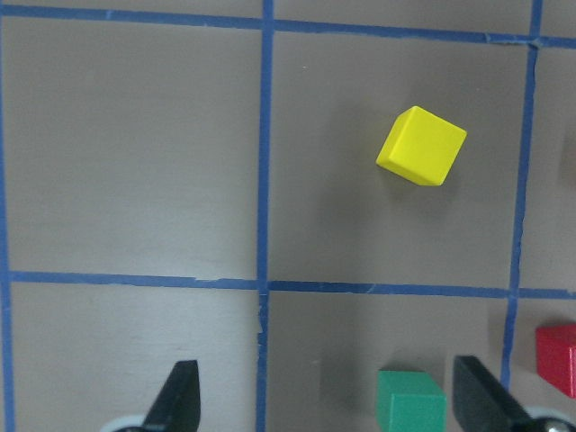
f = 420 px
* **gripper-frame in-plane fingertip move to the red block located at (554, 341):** Right 22.8 cm and down 8.0 cm
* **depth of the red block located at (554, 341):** 38.0 cm
